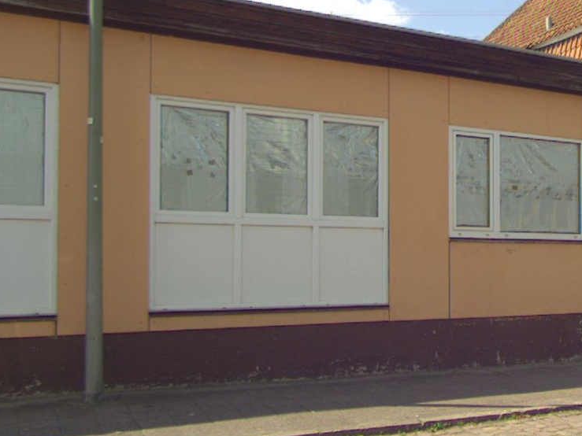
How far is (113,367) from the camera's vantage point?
8177 millimetres

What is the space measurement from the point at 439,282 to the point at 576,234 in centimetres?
236

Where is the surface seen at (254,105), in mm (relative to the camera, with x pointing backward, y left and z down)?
(-8822, 362, -1192)

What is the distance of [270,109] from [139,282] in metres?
2.30

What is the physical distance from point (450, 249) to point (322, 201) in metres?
1.77

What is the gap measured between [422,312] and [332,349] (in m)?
1.25

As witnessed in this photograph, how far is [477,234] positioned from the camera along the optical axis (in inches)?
385

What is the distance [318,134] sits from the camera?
9221 millimetres

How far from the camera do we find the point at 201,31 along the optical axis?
8.67 meters

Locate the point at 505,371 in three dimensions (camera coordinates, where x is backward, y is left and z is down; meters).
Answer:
(-8.62, -2.45, 1.70)

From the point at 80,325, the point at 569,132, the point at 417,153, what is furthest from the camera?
the point at 569,132

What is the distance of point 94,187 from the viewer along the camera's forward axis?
8.15 meters

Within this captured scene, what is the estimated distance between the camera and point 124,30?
8.41m

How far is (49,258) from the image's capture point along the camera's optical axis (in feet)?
26.5

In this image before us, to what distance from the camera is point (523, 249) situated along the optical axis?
1002 centimetres

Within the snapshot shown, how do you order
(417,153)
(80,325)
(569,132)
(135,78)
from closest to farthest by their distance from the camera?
(80,325)
(135,78)
(417,153)
(569,132)

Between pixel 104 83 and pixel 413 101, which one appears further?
pixel 413 101

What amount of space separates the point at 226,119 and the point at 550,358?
4953mm

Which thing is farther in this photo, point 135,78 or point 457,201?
point 457,201

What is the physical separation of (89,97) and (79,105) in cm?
34

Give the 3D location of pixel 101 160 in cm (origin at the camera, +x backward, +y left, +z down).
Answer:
(-827, 183, -54)

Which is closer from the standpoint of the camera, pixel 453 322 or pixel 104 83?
pixel 104 83

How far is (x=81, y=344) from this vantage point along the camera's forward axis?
7.74m
